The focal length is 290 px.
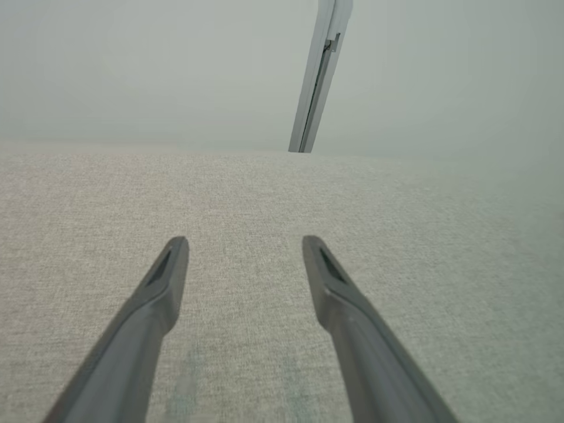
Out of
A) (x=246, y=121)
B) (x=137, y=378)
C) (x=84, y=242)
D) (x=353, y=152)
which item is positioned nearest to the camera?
(x=137, y=378)

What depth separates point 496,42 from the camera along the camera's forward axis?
0.67 m

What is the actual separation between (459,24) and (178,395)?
2.671 ft

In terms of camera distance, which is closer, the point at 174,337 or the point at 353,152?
the point at 174,337

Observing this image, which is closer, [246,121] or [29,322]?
[29,322]

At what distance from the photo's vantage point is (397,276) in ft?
0.71

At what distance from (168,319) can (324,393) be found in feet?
0.33

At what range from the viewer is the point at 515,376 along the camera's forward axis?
171 millimetres

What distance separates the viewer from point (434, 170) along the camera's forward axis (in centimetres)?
40.8

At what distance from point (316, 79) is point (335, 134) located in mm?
145

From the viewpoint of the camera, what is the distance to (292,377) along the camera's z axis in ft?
0.48

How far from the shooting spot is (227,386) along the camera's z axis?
13.5 cm

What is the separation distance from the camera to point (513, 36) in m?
0.67

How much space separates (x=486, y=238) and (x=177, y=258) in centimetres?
29.0

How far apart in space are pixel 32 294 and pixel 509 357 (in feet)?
0.91

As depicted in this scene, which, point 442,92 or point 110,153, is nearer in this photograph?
point 110,153

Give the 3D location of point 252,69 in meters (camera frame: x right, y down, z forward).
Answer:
(-0.058, -0.286, 0.573)

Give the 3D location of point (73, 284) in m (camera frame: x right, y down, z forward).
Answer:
(-0.123, 0.043, 0.159)

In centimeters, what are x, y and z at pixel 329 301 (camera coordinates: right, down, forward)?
(1.3, 2.4, 8.1)

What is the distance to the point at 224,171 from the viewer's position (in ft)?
1.02

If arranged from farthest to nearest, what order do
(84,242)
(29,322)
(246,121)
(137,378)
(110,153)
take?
(246,121)
(110,153)
(84,242)
(29,322)
(137,378)

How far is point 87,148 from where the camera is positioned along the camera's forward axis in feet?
1.05

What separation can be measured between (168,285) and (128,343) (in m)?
0.02
